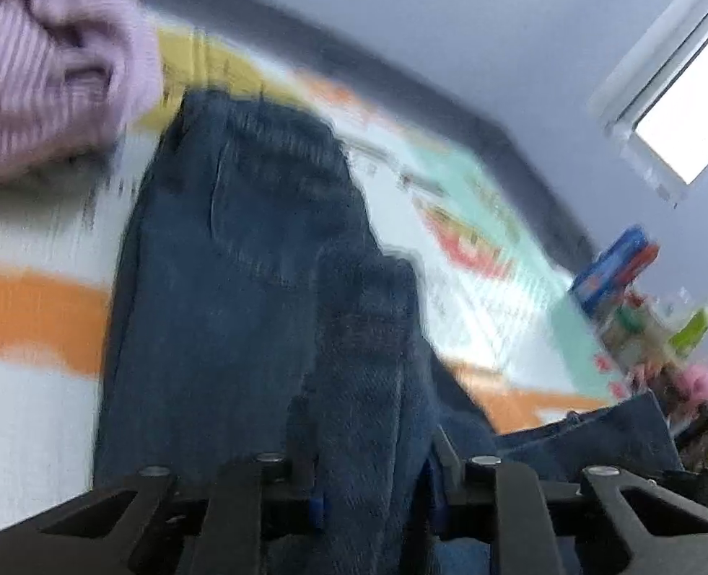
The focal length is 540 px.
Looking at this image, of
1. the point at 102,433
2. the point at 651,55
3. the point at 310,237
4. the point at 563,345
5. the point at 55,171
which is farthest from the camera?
the point at 651,55

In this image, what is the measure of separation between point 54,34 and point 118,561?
353 mm

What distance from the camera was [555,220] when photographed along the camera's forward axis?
1.704 metres

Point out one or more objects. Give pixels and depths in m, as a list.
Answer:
- jeans [242, 285]: 0.349 m

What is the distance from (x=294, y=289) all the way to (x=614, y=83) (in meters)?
1.770

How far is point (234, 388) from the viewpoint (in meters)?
0.286

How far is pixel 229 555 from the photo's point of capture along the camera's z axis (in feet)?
0.212

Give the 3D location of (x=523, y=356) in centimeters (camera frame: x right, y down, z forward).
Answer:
(18.1, 7.3, 56.0)

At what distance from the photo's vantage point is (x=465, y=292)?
0.576 m

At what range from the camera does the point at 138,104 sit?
0.307 meters

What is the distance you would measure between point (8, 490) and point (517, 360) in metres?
0.477

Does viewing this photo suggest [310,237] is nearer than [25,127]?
No

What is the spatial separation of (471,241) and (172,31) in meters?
0.493

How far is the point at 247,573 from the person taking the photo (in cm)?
6.1

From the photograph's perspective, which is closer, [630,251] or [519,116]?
[630,251]

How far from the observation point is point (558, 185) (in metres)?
1.788

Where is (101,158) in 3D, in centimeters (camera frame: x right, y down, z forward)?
(-16.5, -8.5, 32.1)

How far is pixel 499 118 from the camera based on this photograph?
206.4 cm
